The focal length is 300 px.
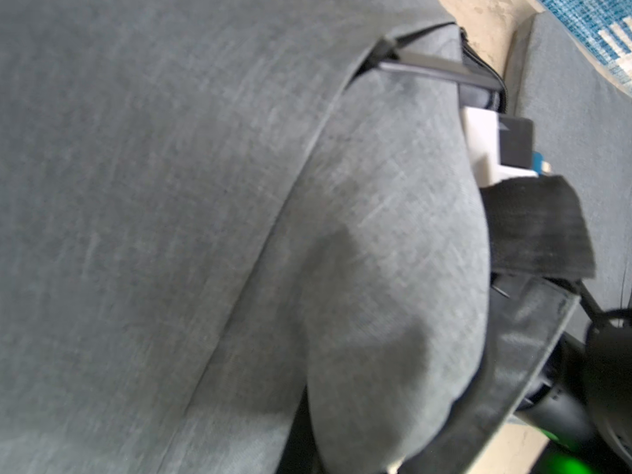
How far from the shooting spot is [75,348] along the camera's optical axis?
90 millimetres

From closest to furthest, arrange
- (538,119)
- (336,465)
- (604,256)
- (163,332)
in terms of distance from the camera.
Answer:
(336,465) → (163,332) → (538,119) → (604,256)

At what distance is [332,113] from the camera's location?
67 millimetres

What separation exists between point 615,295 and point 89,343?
497 millimetres

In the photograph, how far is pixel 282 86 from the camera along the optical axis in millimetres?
67

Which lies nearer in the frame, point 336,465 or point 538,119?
point 336,465

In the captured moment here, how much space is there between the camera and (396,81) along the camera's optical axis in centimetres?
6.7

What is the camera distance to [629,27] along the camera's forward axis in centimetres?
35.3

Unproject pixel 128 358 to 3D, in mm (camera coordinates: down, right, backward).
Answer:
(33, -54, -92)

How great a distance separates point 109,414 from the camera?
95mm

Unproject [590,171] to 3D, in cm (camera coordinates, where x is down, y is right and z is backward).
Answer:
(-6.6, 29.8, -29.3)

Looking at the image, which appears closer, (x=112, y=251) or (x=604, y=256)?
(x=112, y=251)

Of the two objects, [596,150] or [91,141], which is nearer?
[91,141]

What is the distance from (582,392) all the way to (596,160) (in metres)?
0.277

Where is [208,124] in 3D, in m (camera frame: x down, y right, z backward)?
(-0.025, -0.025, -0.072)

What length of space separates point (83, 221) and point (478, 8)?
0.374 m

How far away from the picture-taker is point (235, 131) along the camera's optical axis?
70mm

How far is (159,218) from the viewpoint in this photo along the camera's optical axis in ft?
0.266

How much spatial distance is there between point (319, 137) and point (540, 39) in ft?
1.156

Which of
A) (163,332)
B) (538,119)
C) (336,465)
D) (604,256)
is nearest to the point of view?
(336,465)

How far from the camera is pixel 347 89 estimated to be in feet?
0.219
